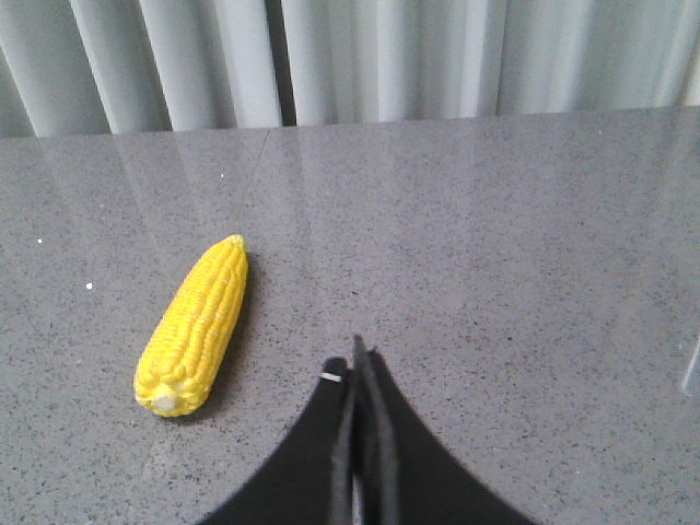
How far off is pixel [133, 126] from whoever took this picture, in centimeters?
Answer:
75.8 centimeters
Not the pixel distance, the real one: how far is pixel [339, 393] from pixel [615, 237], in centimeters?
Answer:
46.1 centimeters
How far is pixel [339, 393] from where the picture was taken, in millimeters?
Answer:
95 millimeters
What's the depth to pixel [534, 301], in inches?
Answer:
16.7 inches
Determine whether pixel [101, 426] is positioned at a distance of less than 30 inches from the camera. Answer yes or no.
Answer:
Yes
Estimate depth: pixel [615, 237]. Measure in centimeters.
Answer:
48.6 centimeters
